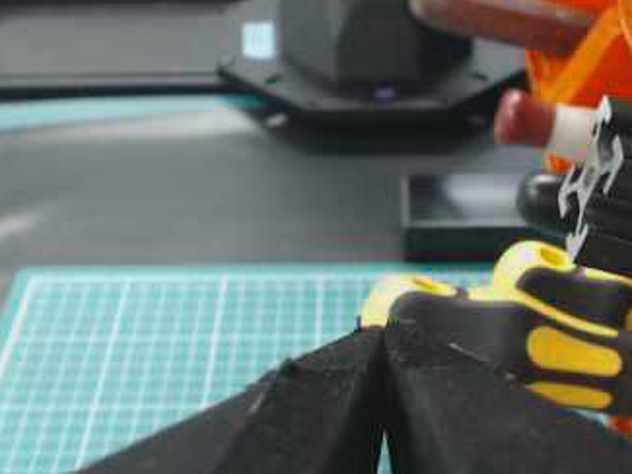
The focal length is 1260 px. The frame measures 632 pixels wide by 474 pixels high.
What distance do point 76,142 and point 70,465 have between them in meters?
0.25

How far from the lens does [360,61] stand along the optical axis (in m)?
0.69

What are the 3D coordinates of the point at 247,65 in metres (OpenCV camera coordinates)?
(-0.039, -0.098, 0.731)

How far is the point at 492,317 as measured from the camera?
1.003 feet

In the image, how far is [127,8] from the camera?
84.3 cm

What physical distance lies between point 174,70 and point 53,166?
105 millimetres

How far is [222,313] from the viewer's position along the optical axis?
574 mm

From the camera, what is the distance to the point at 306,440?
104 mm

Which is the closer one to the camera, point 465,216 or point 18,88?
point 465,216

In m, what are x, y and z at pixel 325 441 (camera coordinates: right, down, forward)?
(0.001, 0.017, 0.103)

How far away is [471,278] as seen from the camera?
58.6cm

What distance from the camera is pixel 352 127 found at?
2.291 feet

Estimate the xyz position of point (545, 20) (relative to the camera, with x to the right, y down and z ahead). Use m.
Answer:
(0.085, -0.080, 0.469)

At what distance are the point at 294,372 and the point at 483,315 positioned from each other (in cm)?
18.4

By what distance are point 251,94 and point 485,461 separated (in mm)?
653

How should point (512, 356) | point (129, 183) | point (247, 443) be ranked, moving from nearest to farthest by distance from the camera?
point (247, 443), point (512, 356), point (129, 183)

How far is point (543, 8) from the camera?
470 millimetres

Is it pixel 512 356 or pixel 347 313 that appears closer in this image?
pixel 512 356

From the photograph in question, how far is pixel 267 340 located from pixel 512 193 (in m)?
0.15

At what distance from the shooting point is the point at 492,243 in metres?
0.59

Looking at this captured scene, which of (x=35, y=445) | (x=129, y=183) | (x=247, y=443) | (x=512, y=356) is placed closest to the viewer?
(x=247, y=443)

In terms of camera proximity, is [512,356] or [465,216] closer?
[512,356]

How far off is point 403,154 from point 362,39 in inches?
2.54
